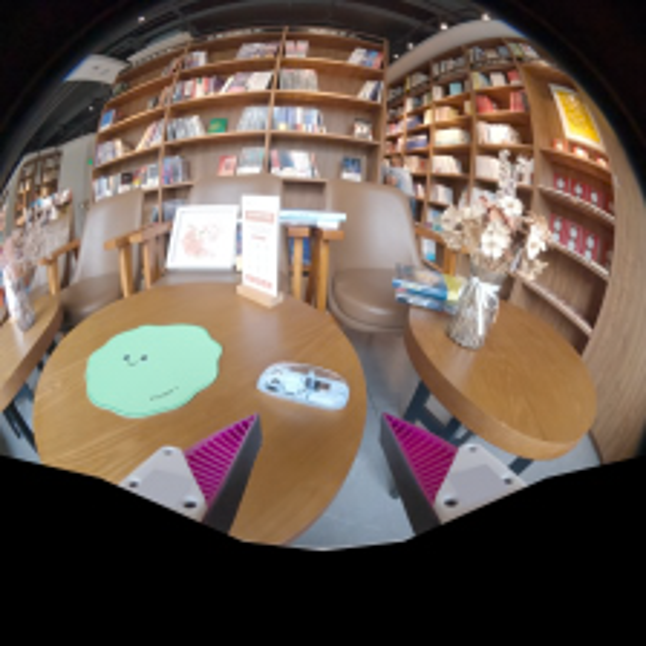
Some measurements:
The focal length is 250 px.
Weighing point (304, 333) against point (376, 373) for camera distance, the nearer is point (304, 333).
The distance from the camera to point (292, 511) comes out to 0.177 meters.
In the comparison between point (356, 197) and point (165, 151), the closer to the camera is point (356, 197).
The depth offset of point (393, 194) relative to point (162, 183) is -0.369 meters.
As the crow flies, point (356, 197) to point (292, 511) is 1.180 meters.
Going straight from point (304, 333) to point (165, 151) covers 2.093 meters.
